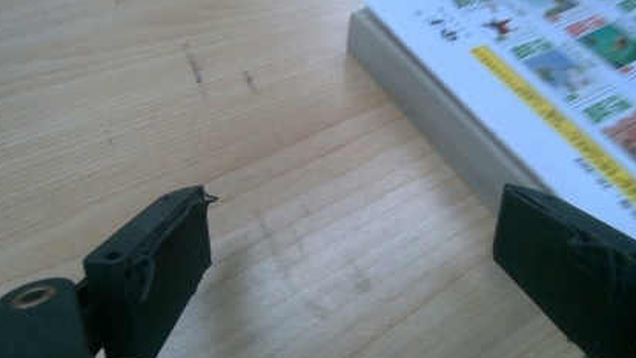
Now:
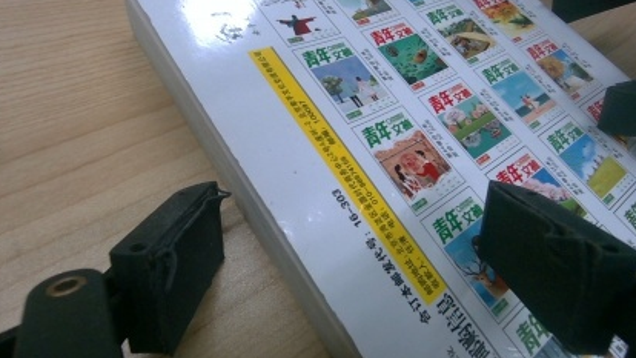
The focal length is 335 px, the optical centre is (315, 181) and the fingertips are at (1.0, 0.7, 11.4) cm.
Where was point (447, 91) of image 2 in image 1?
out of view
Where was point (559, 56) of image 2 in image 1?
out of view
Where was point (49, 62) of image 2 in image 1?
[293, 74]
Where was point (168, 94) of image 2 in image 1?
[385, 93]
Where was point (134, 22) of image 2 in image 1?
[357, 37]
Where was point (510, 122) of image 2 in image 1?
out of view
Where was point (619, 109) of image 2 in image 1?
out of view
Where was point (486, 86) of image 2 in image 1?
out of view
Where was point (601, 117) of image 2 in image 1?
out of view
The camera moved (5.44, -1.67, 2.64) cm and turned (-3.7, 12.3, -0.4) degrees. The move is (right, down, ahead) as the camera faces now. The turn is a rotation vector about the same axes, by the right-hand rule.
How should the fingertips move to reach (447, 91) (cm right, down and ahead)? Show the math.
Same point in image 1: out of view, so can't triangulate
Depth ≈ 12.9 cm
Right of the camera = (x - centre x) · depth / focal length = (447 - 315) · 12.9 / 335 = 5.1 cm
Down from the camera = (y - centre y) · depth / focal length = (91 - 181) · 12.9 / 335 = -3.5 cm
Offset = (right, down, depth) - fingertips = (5.1, -3.5, 12.9) - (1.0, 0.7, 11.4) = (4.1, -4.2, 1.5) cm
Between the fingers? no
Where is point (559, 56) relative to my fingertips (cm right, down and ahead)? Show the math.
Same point in image 1: out of view, so can't triangulate
Depth ≈ 15.5 cm
Right of the camera ≈ 11.5 cm
Down from the camera ≈ -5.9 cm
Offset = (right, down, depth) - fingertips = (11.5, -5.9, 15.5) - (1.0, 0.7, 11.4) = (10.5, -6.6, 4.1) cm
Between the fingers? no
